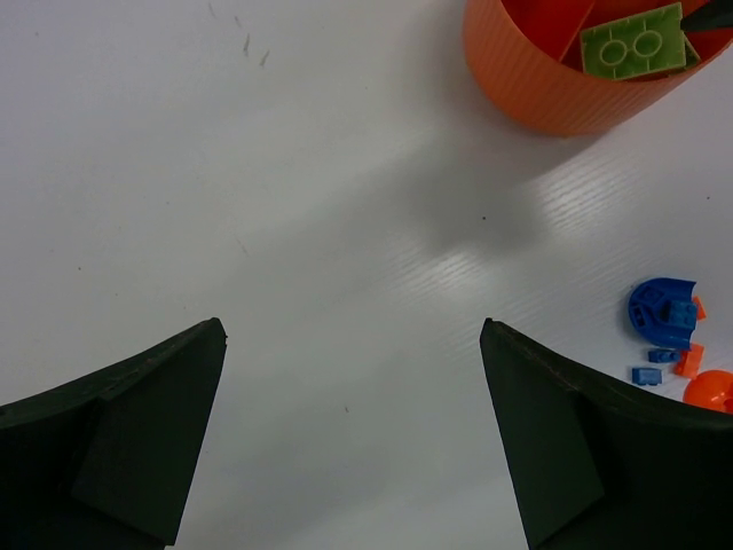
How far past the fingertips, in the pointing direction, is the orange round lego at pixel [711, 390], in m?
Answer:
Approx. 0.051 m.
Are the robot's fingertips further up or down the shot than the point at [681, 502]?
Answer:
The robot's fingertips are further up in the shot.
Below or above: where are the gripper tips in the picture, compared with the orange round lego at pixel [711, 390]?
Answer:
The gripper tips appear above the orange round lego at pixel [711, 390] in the picture.
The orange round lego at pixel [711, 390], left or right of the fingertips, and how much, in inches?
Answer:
9.4 in to the right, approximately.
